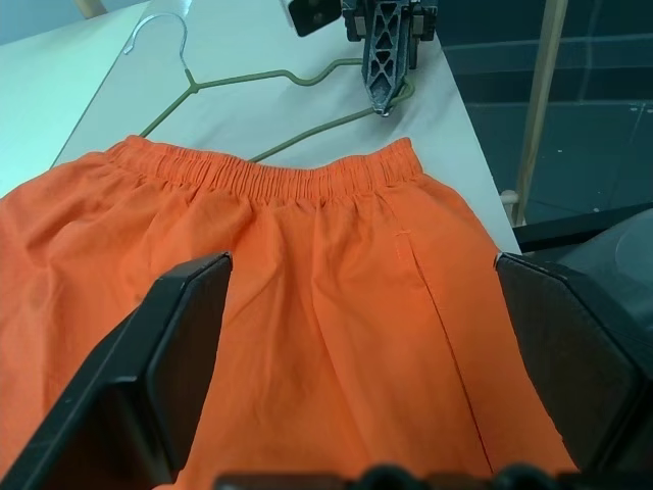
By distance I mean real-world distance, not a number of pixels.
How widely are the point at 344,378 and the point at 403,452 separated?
3.9 centimetres

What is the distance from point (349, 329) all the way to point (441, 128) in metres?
0.175

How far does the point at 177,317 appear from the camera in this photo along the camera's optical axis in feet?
0.229

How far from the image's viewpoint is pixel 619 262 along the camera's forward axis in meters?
0.306

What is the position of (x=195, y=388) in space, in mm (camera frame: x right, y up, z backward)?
(-25, -27, -76)

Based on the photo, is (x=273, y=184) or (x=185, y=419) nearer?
(x=185, y=419)

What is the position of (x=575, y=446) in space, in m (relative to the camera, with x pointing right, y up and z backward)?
(0.046, -0.037, -0.073)

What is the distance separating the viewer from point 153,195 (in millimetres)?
261

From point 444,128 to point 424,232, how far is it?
4.58 inches

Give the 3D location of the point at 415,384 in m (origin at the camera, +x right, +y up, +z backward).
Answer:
(0.037, -0.058, -0.167)

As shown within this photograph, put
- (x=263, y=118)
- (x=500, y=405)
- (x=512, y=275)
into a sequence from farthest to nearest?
(x=263, y=118) → (x=500, y=405) → (x=512, y=275)

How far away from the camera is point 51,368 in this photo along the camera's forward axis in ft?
0.665

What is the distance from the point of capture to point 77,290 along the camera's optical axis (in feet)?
0.747

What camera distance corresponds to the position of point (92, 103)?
45.9 cm

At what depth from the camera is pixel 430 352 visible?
171mm

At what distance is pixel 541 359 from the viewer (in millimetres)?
84

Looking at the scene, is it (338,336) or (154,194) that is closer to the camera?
(338,336)

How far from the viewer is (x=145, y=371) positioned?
0.198 ft

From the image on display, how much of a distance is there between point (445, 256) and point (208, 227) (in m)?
0.134

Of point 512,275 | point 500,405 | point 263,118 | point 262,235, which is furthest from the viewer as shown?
point 263,118

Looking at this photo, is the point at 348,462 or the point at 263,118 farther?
the point at 263,118

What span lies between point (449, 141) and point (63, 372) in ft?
0.889

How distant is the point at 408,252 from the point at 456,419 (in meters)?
0.082
